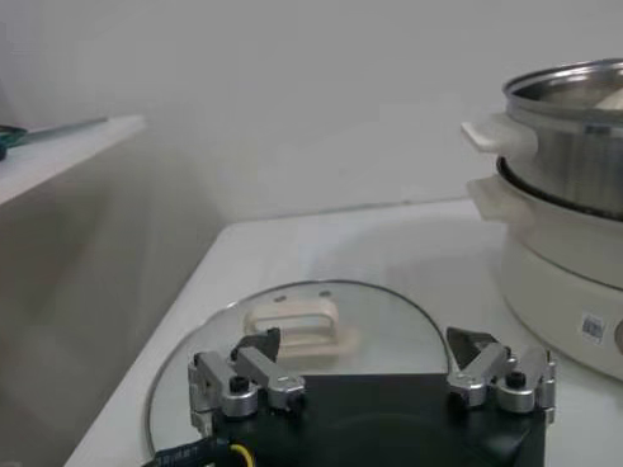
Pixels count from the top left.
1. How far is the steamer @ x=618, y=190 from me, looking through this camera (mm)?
~256 millimeters
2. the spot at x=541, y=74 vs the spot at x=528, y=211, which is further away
the spot at x=541, y=74
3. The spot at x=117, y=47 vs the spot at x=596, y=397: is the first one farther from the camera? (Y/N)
Y
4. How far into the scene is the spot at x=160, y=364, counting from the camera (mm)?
~444 millimeters
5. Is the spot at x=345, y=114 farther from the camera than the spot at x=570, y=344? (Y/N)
Y
